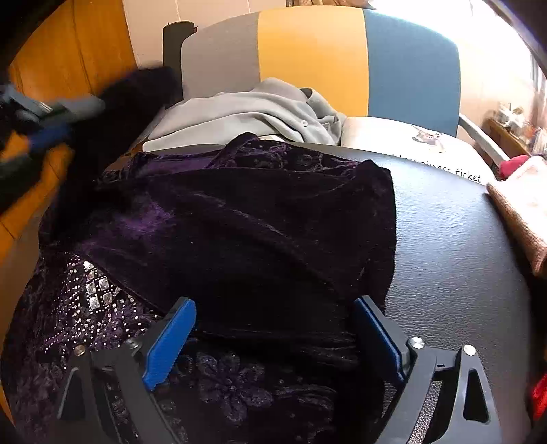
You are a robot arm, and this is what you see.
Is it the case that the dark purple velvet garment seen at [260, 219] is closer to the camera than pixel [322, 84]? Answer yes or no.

yes

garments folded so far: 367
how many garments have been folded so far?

367 garments

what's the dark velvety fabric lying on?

it's lying on a dark, smooth padded surface.

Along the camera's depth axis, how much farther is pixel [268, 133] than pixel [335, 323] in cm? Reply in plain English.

Close to 39.2 centimetres.

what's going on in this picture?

a gripper with blue-lined fingers is reaching toward dark velvety fabric on a dark padded surface, with a grey garment and a grey, yellow and blue panel behind it.

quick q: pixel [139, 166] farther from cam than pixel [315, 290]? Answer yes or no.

yes

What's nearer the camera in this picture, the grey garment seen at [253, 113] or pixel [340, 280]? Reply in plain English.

pixel [340, 280]

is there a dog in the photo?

no, there's no dog

